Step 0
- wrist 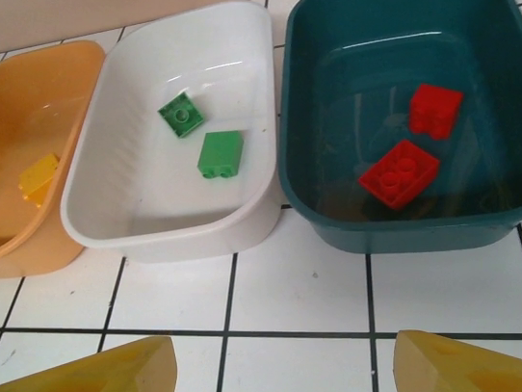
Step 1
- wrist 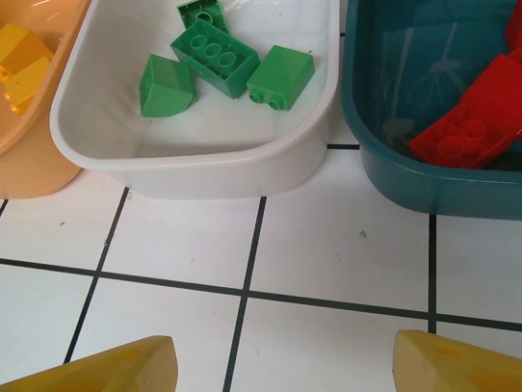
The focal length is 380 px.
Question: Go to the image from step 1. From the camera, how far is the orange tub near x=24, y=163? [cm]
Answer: Maybe 23.8 centimetres.

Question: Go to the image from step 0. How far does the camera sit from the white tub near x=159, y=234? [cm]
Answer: Roughly 24.3 centimetres from the viewpoint.

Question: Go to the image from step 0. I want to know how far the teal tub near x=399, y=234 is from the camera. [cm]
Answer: It's about 20.7 centimetres away.

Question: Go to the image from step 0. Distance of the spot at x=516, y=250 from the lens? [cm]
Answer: Around 23.8 centimetres.

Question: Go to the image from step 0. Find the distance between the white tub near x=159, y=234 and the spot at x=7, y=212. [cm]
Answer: Roughly 23.9 centimetres.

